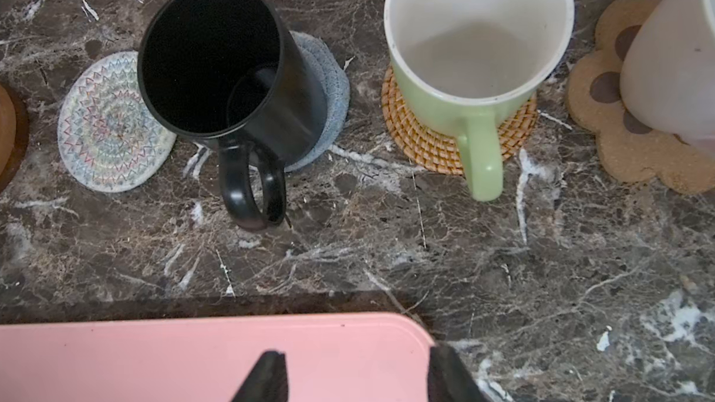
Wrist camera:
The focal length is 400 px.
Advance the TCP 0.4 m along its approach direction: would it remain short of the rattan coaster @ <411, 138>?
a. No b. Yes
a.
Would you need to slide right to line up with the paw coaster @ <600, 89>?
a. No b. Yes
b.
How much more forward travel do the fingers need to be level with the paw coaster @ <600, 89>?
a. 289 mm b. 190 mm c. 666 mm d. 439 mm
b.
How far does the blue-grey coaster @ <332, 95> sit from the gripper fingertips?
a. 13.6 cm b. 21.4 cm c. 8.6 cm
b.
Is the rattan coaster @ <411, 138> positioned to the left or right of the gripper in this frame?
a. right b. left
a.
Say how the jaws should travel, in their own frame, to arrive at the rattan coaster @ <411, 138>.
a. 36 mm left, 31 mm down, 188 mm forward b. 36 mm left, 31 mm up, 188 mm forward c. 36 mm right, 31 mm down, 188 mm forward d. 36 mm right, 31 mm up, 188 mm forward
c.
